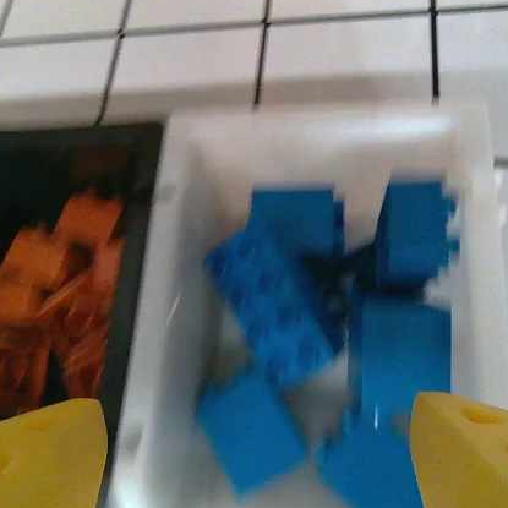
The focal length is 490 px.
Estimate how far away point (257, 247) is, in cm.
19.8
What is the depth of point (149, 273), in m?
0.174
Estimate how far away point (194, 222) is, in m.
0.196
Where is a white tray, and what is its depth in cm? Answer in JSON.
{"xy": [169, 486], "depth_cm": 16.9}
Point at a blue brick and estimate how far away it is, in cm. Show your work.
Position in the image: (254, 435)
Edges: (227, 386), (276, 478)
Size in pixels = sqrt((276 - 227)**2 + (478 - 386)**2) = 104 px
True size ~ 3.9 cm
Depth = focal length * true size / size in pixels = 490 * 3.9 / 104 = 18.4 cm
